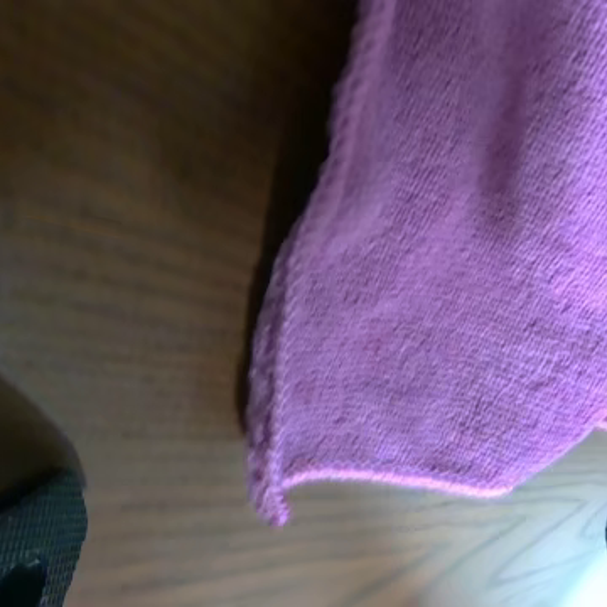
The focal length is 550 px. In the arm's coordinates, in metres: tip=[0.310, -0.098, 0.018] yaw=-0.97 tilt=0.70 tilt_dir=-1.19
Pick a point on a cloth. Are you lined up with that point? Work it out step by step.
Cloth: pixel (570, 135)
Spot straight below the gripper: (251, 408)
Error right in the image ≈ 0.073 m
Error up in the image ≈ 0.046 m
Image right, in the arm's axes = (cos(yaw), sin(yaw)) = (cos(-0.97), sin(-0.97)) = (0.565, -0.825)
Image up, in the arm's axes = (-sin(yaw), cos(yaw)) = (0.825, 0.565)
Move = error right × image right + error up × image up = 0.073 × (0.565, -0.825) + 0.046 × (0.825, 0.565) = (0.079, -0.034) m
Goal = tip + move = (0.310, -0.098) + (0.079, -0.034) = (0.389, -0.132) m
Distance to move = √(0.079² + (-0.034)²) = 0.086 m
Lined up (within 0.02 m)? 0.086 ≥ 0.02, so no
